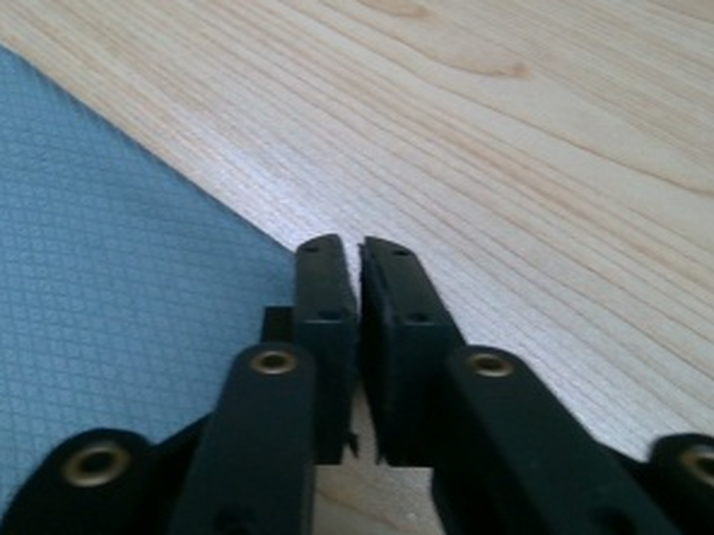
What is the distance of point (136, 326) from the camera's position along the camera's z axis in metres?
0.104

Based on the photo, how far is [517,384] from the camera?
0.066m

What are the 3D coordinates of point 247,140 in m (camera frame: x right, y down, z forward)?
(-0.028, -0.032, 0.130)

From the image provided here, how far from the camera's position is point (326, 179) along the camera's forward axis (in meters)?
0.128

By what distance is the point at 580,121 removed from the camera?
0.474ft

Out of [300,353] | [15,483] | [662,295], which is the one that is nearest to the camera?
[300,353]

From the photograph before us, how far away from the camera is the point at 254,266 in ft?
0.352

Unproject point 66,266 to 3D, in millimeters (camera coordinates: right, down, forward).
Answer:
(-62, 0, 106)

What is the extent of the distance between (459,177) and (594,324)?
46 millimetres

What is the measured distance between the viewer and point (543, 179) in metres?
0.136

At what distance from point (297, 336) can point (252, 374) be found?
0.010 meters

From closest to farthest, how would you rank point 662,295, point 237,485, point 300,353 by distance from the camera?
point 237,485, point 300,353, point 662,295

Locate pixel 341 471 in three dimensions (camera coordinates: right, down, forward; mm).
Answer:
(-3, 40, 102)

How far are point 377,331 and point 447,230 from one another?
5.2 centimetres

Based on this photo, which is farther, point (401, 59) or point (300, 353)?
point (401, 59)

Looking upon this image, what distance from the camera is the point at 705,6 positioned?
0.169 m

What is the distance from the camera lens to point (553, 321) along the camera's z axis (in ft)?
0.395

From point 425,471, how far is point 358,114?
0.286 feet

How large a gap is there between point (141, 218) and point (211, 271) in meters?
0.020

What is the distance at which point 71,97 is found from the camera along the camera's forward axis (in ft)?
0.398

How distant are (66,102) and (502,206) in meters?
0.108

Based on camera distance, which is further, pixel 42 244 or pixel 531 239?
pixel 531 239

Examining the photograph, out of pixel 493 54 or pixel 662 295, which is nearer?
pixel 662 295
